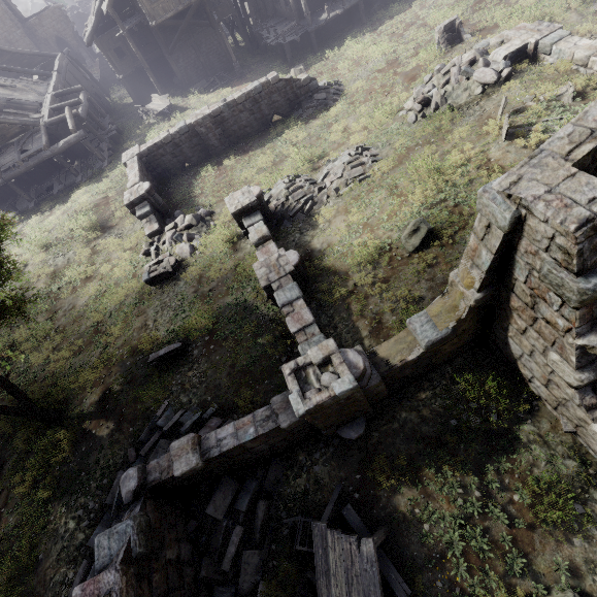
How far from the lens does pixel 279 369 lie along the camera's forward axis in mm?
10766

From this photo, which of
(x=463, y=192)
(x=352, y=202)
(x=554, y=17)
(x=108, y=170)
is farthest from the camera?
(x=108, y=170)

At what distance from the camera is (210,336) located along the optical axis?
1265cm

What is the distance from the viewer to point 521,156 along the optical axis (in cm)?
1097

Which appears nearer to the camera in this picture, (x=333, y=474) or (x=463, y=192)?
(x=333, y=474)

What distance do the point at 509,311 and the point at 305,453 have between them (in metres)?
6.09

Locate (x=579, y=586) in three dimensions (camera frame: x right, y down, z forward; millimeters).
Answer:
(4887, 4996, 5521)

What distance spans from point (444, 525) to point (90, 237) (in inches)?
864

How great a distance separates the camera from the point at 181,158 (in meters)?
21.9

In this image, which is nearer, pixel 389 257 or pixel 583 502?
pixel 583 502

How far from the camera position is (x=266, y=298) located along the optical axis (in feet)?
42.4

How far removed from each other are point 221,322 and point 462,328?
346 inches

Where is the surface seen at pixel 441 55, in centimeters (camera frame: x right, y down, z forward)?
(788, -1334, 1817)

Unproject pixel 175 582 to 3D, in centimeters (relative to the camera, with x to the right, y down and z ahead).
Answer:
(-249, 576, 666)

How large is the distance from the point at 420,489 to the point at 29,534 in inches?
442

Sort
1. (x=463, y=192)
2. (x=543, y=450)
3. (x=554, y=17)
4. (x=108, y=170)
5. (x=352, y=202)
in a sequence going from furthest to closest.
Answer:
(x=108, y=170), (x=554, y=17), (x=352, y=202), (x=463, y=192), (x=543, y=450)

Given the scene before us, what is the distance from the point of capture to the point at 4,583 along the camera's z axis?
9050mm

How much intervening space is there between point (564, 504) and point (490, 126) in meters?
12.1

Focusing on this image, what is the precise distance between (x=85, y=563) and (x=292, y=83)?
24513mm

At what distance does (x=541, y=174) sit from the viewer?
4.61 metres

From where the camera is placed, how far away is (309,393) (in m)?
6.76

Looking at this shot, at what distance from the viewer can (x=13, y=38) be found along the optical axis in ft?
148

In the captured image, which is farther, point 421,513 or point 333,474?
point 333,474
